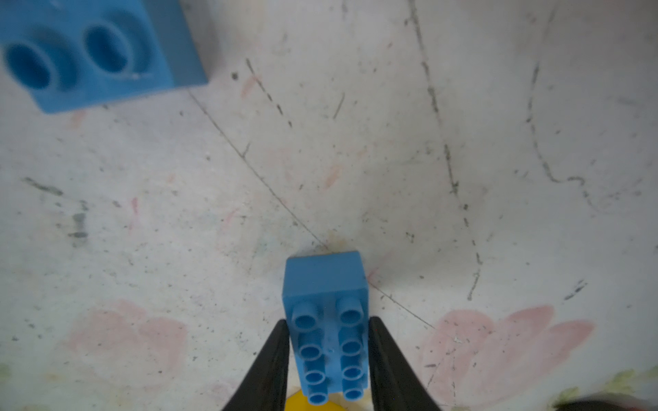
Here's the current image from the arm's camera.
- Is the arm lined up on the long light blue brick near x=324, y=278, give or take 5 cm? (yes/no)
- Yes
